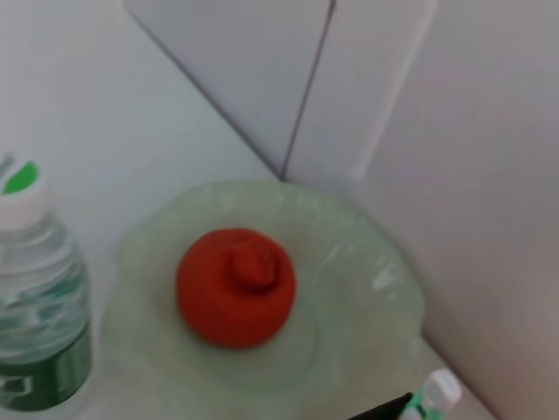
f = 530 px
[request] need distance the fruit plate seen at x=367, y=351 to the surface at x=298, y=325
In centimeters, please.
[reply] About 5.5 cm.
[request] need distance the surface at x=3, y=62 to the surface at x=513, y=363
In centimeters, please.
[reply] About 55.0 cm.
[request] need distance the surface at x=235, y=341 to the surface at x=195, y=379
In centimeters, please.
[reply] About 3.7 cm.
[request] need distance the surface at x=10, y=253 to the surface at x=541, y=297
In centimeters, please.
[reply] About 30.7 cm.
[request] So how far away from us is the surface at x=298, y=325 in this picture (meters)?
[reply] 0.402 m or so.
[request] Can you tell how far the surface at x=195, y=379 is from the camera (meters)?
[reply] I'd estimate 0.356 m.
